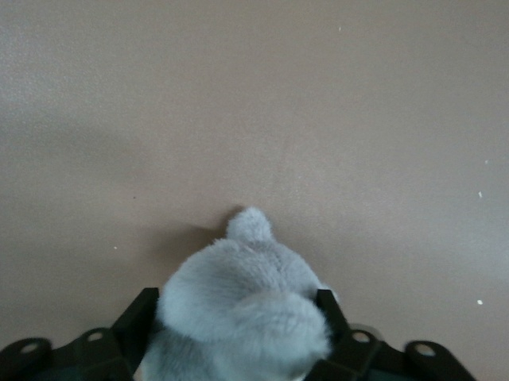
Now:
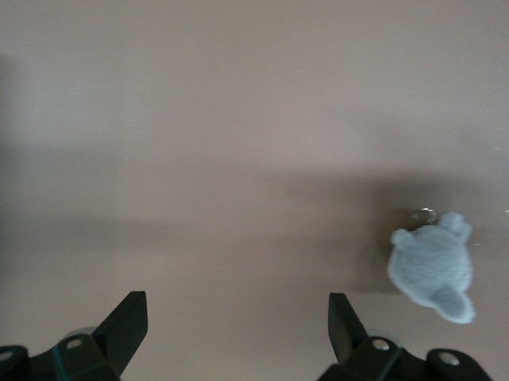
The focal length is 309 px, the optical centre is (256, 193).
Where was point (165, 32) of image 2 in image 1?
out of view
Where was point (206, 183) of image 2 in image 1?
out of view
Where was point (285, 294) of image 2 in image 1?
out of view
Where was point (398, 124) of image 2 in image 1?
[342, 108]
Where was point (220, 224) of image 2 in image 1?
out of view
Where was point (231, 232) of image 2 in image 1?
out of view
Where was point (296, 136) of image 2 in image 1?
[126, 66]
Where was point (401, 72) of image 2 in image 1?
[363, 14]
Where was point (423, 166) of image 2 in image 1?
[371, 198]
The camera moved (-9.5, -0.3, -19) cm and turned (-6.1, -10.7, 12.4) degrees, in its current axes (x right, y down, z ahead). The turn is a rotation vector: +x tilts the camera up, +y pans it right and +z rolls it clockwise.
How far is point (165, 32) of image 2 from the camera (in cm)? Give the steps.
Match in image 1: out of view, so can't triangulate
Depth ≈ 31.7 cm
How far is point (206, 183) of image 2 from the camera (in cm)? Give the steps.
Match in image 1: out of view, so can't triangulate
Depth ≈ 34.5 cm
